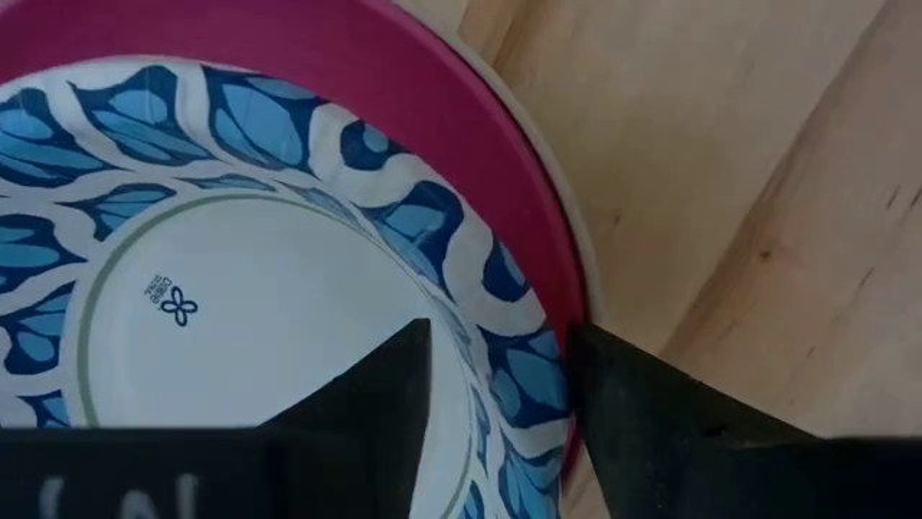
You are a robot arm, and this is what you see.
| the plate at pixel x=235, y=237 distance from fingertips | 0.085 m |
